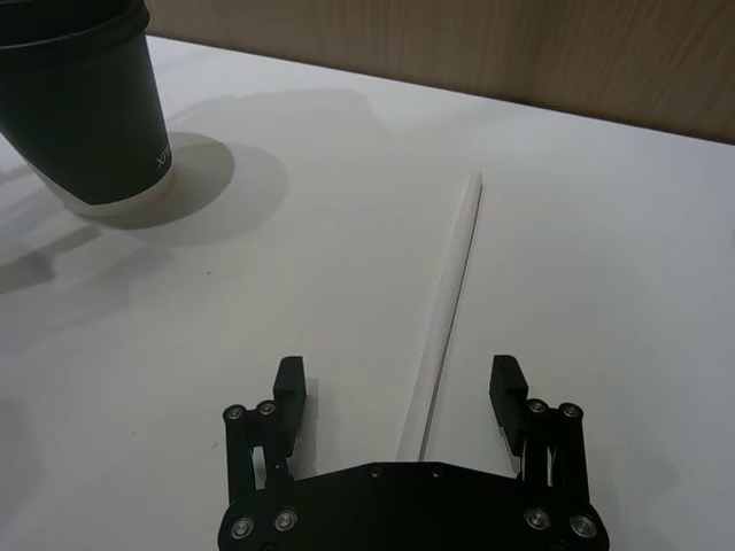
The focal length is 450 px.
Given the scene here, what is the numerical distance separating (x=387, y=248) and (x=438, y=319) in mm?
50

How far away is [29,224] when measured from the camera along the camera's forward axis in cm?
23.9

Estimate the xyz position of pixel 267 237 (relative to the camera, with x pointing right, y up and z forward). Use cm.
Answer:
(-5.4, 2.0, 23.9)

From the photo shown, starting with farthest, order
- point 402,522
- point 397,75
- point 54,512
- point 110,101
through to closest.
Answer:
point 397,75 → point 110,101 → point 54,512 → point 402,522

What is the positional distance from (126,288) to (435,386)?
0.493 feet

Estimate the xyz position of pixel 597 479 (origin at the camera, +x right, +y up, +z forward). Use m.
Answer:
(0.083, -0.075, 0.164)

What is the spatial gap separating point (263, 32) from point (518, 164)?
241mm

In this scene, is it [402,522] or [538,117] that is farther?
[538,117]

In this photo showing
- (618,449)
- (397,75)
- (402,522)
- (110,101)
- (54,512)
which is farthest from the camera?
(397,75)

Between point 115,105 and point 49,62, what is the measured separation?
0.030 meters

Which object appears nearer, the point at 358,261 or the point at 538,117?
the point at 358,261

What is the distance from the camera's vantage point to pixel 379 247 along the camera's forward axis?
23.7cm

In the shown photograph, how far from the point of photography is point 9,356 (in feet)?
0.616

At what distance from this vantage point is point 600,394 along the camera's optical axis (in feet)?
0.613

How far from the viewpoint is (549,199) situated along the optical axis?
10.50 inches

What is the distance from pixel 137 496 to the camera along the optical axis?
156mm

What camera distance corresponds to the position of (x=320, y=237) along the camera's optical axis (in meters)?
0.239

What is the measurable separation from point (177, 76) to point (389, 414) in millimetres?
328

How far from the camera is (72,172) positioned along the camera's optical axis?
214mm

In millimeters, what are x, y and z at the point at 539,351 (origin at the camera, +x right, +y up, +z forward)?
(75, -34, 199)

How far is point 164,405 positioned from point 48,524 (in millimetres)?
49

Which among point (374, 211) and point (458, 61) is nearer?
point (374, 211)

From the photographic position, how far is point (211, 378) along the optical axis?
0.185 meters
